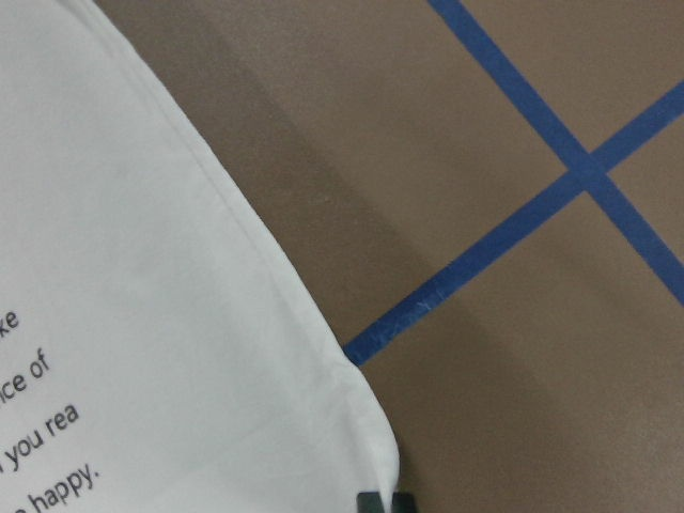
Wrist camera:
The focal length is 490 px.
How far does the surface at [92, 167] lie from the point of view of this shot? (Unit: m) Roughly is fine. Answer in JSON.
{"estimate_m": 0.20}
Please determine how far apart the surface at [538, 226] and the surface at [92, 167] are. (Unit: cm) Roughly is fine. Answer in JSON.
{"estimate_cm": 18}
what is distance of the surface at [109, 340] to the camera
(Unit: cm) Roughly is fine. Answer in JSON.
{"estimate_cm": 20}
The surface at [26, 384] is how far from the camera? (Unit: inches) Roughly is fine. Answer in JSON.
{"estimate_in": 8}
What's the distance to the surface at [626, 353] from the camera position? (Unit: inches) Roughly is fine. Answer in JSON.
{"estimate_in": 7}
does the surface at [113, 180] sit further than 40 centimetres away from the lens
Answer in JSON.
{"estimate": false}
